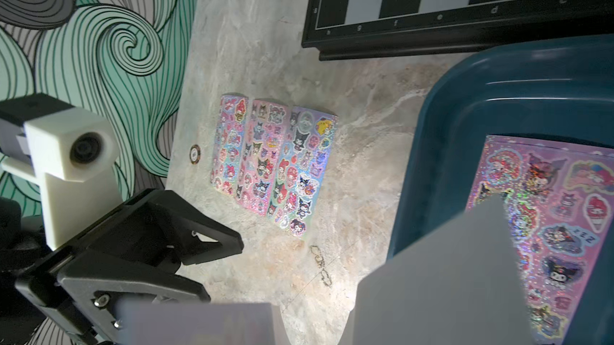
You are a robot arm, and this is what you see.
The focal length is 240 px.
The camera is separated from the shallow dark teal plastic tub at (563,88) by 18.9 cm.
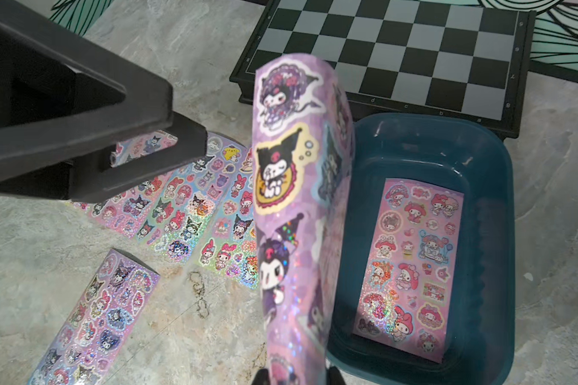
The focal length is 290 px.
The camera is separated from the chessboard at (430,58) by 35.1 cm.
